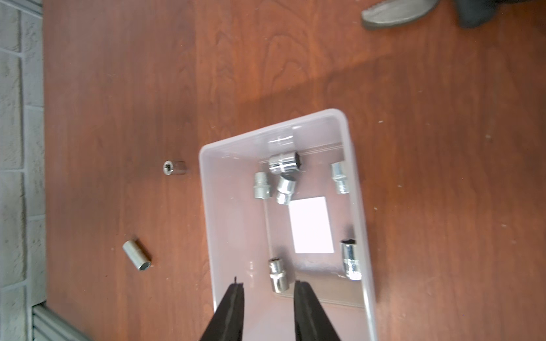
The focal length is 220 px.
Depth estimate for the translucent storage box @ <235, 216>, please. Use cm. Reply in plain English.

The scene depth at the translucent storage box @ <235, 216> is 19.0 cm.

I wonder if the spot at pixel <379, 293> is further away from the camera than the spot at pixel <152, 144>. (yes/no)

No

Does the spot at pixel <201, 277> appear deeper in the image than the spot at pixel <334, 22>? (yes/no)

Yes

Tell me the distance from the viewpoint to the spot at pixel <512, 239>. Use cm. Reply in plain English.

From the lens, the spot at pixel <512, 239> is about 13.9 cm away.

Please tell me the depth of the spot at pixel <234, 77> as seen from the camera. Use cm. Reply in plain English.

In this image, the depth of the spot at pixel <234, 77> is roughly 23.9 cm.

